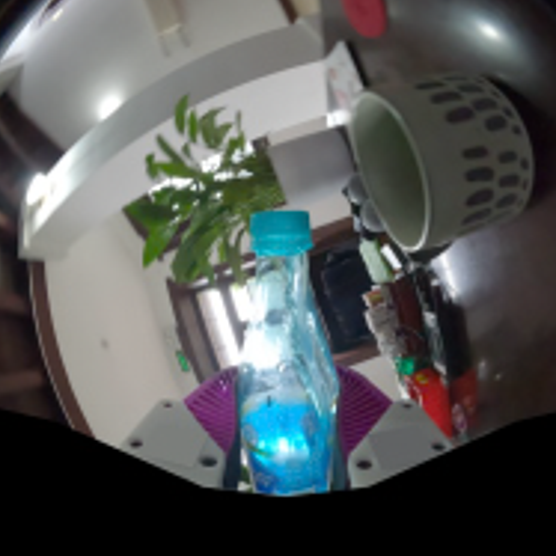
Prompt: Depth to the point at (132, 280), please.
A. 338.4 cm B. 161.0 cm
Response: A. 338.4 cm

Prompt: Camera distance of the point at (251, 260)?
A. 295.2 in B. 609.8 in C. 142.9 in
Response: C. 142.9 in

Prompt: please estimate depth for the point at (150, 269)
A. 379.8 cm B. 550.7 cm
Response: A. 379.8 cm

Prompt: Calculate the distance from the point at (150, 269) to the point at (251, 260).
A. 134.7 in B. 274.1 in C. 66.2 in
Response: C. 66.2 in

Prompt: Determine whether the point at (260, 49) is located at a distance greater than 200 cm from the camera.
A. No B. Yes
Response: A. No

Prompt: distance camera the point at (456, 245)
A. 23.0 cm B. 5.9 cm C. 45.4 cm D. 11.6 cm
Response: A. 23.0 cm

